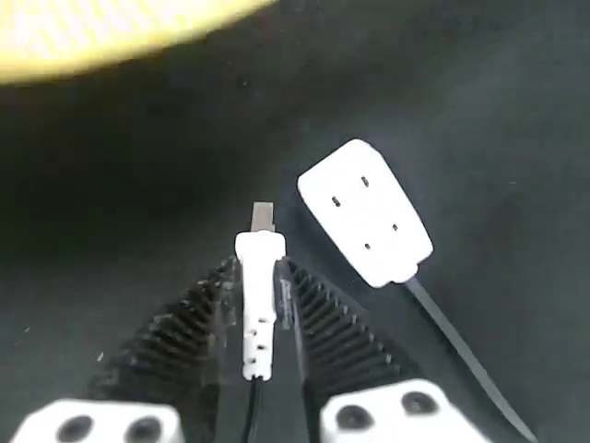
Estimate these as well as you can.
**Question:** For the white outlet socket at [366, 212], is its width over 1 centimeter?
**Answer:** Yes.

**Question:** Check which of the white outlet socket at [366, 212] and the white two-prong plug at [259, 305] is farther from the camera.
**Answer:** The white outlet socket.

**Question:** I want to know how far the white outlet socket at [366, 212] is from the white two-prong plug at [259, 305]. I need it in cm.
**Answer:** 5.0 centimeters.

